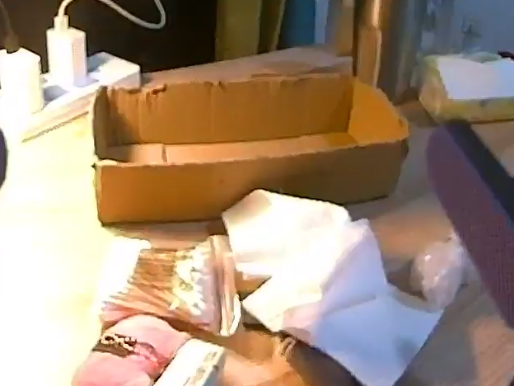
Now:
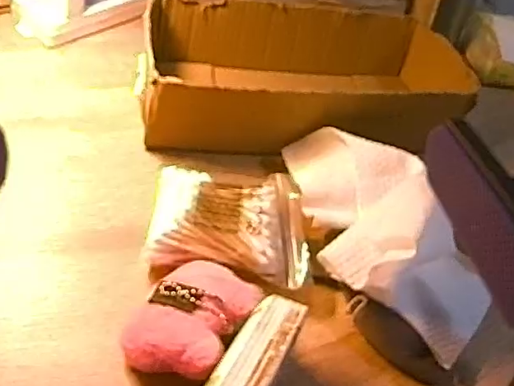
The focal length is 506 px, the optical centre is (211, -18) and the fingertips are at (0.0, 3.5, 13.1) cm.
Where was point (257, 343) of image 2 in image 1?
[176, 379]
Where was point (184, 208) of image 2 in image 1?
[128, 272]
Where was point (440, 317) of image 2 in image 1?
[369, 352]
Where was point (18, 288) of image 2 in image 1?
out of view
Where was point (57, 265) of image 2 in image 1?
[23, 327]
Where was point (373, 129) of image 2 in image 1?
[304, 187]
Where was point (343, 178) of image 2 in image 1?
[272, 235]
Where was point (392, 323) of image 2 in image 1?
[319, 361]
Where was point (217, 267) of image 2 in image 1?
[155, 320]
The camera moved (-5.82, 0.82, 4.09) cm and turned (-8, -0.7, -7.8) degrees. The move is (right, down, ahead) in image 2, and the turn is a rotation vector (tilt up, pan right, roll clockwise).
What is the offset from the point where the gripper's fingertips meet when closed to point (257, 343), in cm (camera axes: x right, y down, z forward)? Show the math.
Same point in image 1: (176, 379)
Lens distortion: too large to triangulate
Depth by eye ≈ 17.5 cm
Right of the camera ≈ 2.0 cm
Down from the camera ≈ 15.4 cm
Offset = (right, down, depth) − fingertips = (2.0, 15.4, 17.5) − (0.0, 3.5, 13.1) = (2.0, 11.9, 4.4) cm
If I closed now, would that point be between the fingertips? no
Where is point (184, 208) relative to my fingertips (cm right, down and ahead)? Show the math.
Same point in image 1: (128, 272)
Lens distortion: too large to triangulate
Depth by eye ≈ 26.6 cm
Right of the camera ≈ -1.5 cm
Down from the camera ≈ 12.7 cm
Offset = (right, down, depth) − fingertips = (-1.5, 12.7, 26.6) − (0.0, 3.5, 13.1) = (-1.5, 9.2, 13.5) cm
If I closed now, would that point be between the fingertips? no
